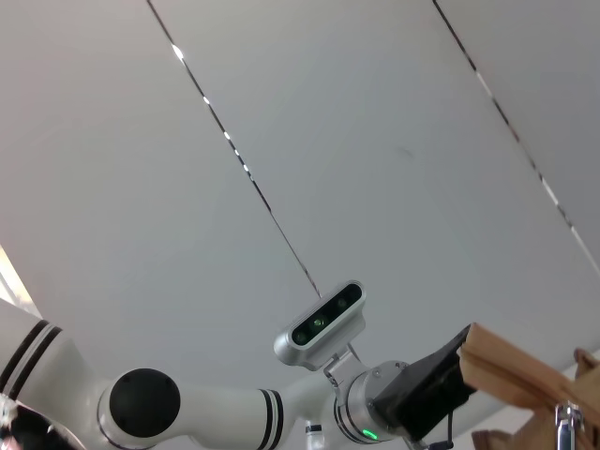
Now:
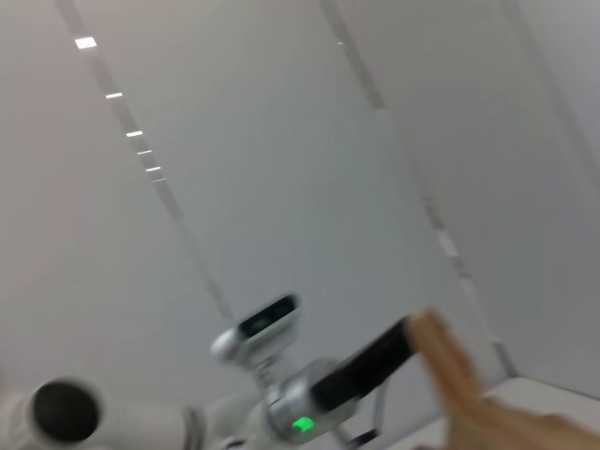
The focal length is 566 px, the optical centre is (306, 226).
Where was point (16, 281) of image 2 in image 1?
[105, 281]
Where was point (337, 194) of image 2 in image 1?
[408, 159]
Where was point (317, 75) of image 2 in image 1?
[374, 37]
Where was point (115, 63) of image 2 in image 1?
[172, 57]
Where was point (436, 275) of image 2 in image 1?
[528, 232]
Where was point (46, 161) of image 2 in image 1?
[119, 162]
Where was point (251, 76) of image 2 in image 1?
[306, 49]
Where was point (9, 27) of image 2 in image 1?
[69, 38]
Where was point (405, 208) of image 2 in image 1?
[485, 165]
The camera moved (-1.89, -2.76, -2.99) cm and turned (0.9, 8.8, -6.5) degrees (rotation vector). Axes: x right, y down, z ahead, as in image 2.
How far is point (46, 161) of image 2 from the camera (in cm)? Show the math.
Same point in image 1: (119, 162)
Lens distortion: small
Without the rotation = (119, 162) rotated by (-0.9, -8.8, 6.5) degrees = (26, 140)
Shift in y = 140 - 161 = -21 px
Pixels from centre = 140 - 226 = -86 px
Depth = (focal length × move down - pixels from centre × move ahead) / shift = (566 × (-2.76) - (-86) × (-2.99)) / (-21) = (-1562.16 - 257.14) / (-21) = -1819.3 / (-21) = 86.6 cm
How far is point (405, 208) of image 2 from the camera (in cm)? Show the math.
Same point in image 1: (485, 165)
Lens distortion: small
Without the rotation = (485, 165) rotated by (-0.9, -8.8, 6.5) degrees = (398, 191)
Shift in y = 191 - 208 = -17 px
Pixels from centre = 191 - 226 = -35 px
Depth = (focal length × move down - pixels from centre × move ahead) / shift = (566 × (-2.76) - (-35) × (-2.99)) / (-17) = (-1562.16 - 104.65) / (-17) = -1666.81 / (-17) = 98.0 cm
